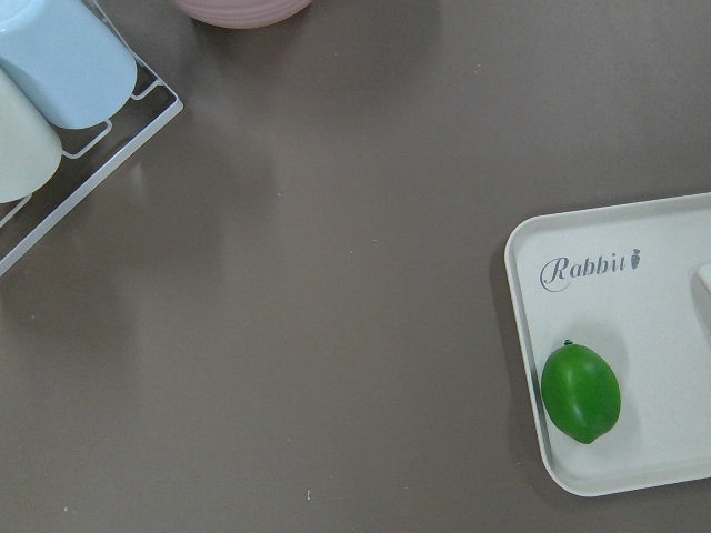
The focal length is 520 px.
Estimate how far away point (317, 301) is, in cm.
42.4
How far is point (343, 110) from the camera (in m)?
0.45
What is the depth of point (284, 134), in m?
0.45
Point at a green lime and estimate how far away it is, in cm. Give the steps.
Location: (579, 383)
Edges: (552, 420), (608, 364)
Size in the image = √((608 - 552)² + (420 - 364)²) = 79 px
True size ≈ 5.8 cm
Depth = focal length · true size / size in the image = 520 · 5.8 / 79 = 38.2 cm
